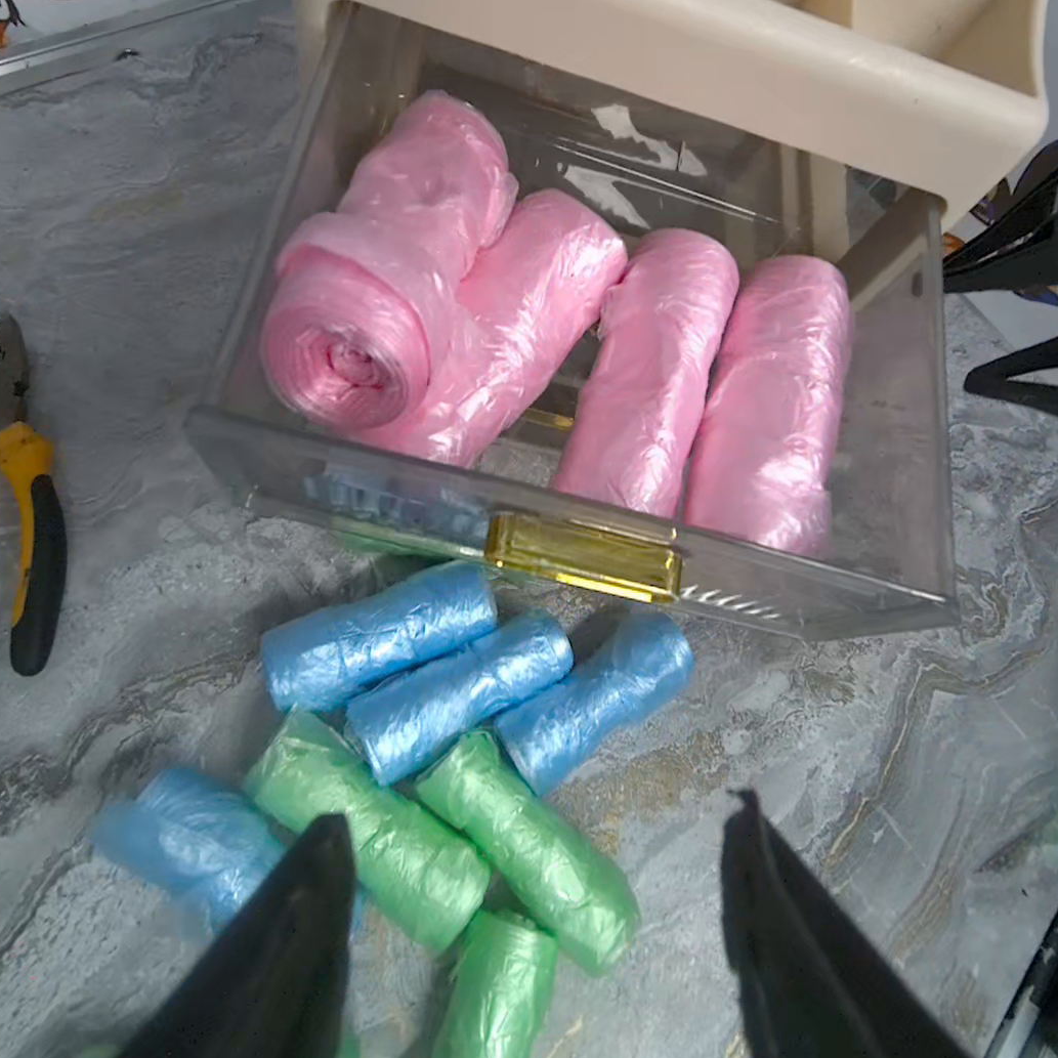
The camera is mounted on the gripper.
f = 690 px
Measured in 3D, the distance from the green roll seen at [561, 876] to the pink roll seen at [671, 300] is 23cm.
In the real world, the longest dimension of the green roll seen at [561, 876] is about 10cm.
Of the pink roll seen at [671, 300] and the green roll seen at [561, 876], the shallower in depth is the pink roll.
